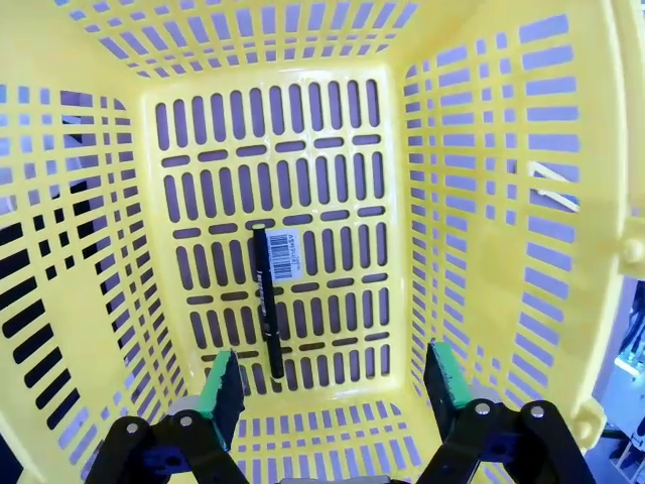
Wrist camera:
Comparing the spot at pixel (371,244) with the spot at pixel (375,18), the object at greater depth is the spot at pixel (371,244).
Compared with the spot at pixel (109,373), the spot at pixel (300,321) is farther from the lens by 0.115 m.
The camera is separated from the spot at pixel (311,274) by 0.278 m.
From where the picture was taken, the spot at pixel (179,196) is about 0.249 m away.
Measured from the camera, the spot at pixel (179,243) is 0.258 m away.
